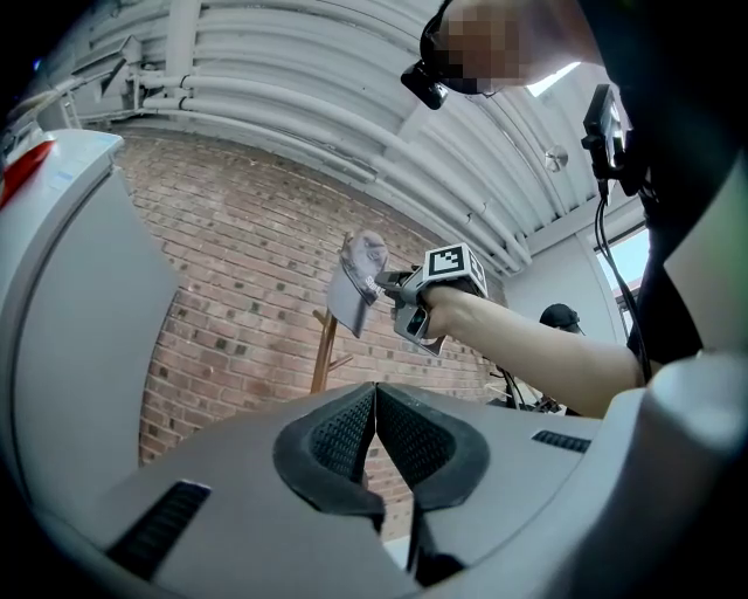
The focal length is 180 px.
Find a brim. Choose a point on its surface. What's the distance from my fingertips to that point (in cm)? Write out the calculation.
Where the fingertips would meet: at (386, 380), depth ≈ 11.0 cm
Brim: at (346, 304), depth ≈ 33.3 cm
Ahead = object depth − fingertip depth = 33.3 − 11.0 = 22.3 cm
Right of the fingertips ≈ -6.0 cm
Down from the fingertips ≈ -4.3 cm
Total distance = √(ahead² + right² + down²) = √(22.3² + (-6.0)² + (-4.3)²) = 23.5 cm
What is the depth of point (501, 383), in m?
1.31
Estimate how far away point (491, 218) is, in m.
1.22
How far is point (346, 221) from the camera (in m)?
1.02
